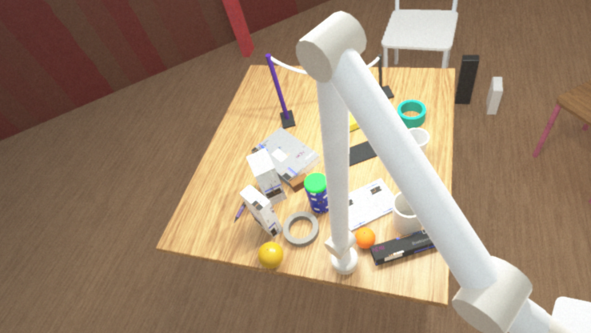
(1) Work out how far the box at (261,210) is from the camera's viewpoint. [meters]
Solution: 1.03
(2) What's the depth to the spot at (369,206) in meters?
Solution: 1.14
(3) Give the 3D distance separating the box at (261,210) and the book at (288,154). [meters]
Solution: 0.32
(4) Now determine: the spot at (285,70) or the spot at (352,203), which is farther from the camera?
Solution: spot at (285,70)
